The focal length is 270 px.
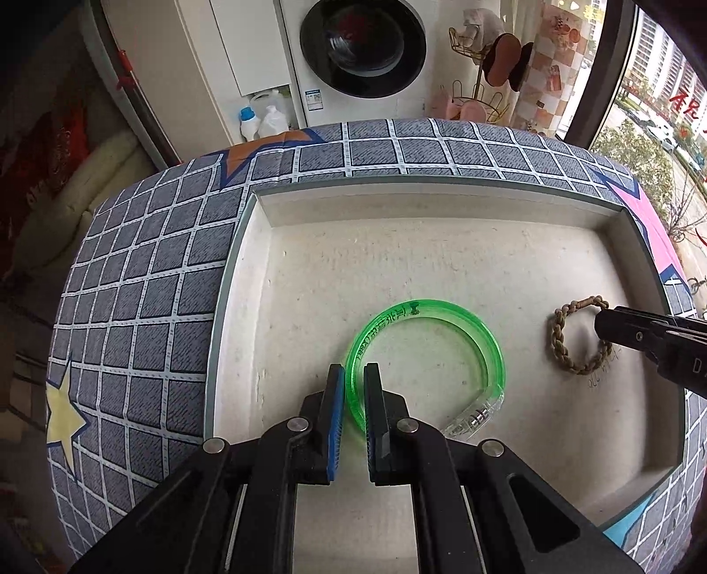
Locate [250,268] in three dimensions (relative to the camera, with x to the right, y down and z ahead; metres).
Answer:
(-0.061, -0.019, 0.150)

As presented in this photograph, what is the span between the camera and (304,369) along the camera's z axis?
0.137m

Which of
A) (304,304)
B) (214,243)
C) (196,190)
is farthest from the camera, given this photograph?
(196,190)

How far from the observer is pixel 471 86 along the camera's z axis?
2.867 ft

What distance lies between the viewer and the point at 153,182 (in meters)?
0.229

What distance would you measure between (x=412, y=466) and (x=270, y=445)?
0.039 m

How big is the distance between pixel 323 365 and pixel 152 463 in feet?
0.459

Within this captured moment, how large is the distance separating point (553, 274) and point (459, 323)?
0.271 feet

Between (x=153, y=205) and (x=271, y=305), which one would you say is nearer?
(x=271, y=305)

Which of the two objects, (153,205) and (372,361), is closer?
(372,361)

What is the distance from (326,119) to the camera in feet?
3.486

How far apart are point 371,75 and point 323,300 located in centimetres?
106.6

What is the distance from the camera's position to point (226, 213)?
0.630ft

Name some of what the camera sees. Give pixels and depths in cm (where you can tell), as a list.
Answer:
- tray [441,200]: 15.7 cm
- green bangle [482,335]

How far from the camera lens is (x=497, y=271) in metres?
0.150

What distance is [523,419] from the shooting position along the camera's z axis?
11.4cm

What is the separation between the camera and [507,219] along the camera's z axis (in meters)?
0.166

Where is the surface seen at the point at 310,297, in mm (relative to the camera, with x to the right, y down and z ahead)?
(-26, -2, 153)
